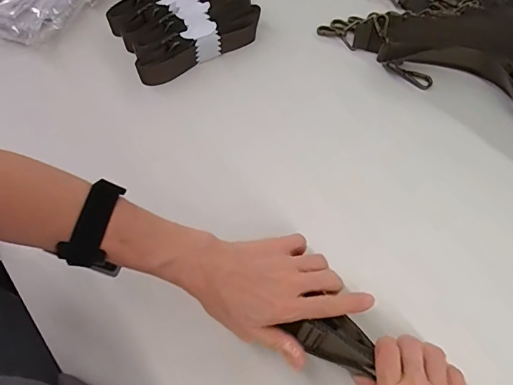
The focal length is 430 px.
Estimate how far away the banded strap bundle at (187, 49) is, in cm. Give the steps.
Edge pixels: (139, 76), (259, 19)
True size: about 18.8 cm
Size in pixels = sqrt((259 - 139)^2 + (76 - 19)^2) = 133 px
Distance from the camera = focal length * true size / size in pixels = 430 * 18.8 / 133 = 60.8 cm
